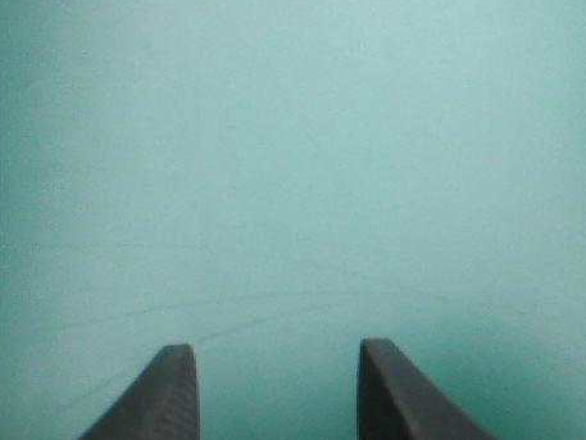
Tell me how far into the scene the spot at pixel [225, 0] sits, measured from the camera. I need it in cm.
Approximately 32 centimeters.
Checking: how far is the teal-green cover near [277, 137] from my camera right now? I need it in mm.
Approximately 304 millimeters.
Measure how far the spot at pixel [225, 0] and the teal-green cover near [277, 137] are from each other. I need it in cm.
Approximately 8 centimeters.
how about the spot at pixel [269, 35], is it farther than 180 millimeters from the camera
Yep.
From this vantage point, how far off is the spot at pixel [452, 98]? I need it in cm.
Approximately 36 centimeters.
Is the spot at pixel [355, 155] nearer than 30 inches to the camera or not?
Yep.
